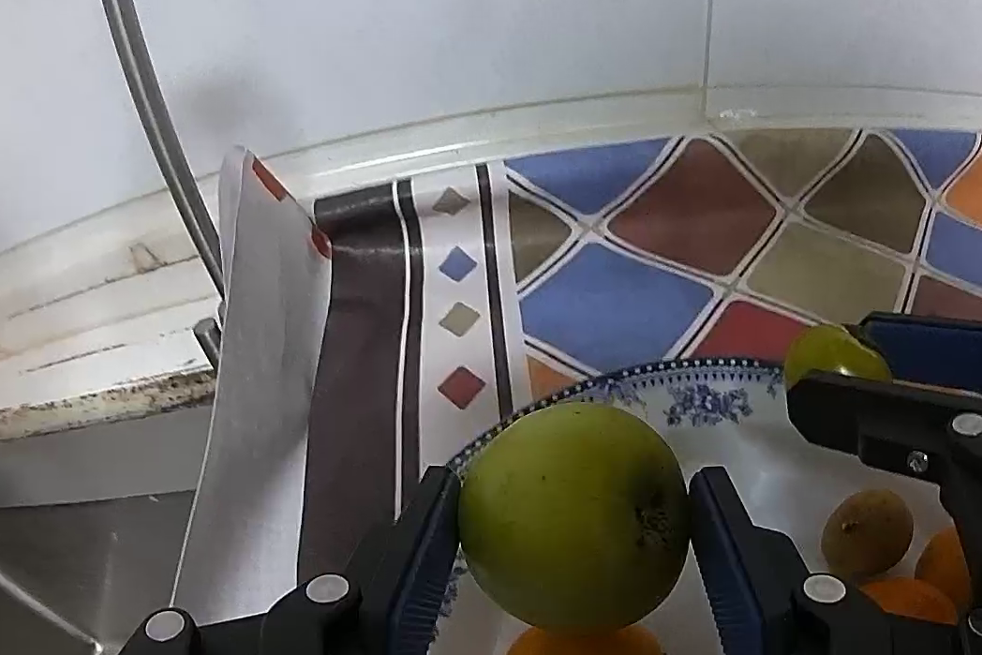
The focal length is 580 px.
How wide does the yellow-green fruit at (572, 523) measure (centimeters)? Round it. 4 centimetres
Camera distance of the yellow-green fruit at (572, 523) (centimeters)? Round it. 9 centimetres
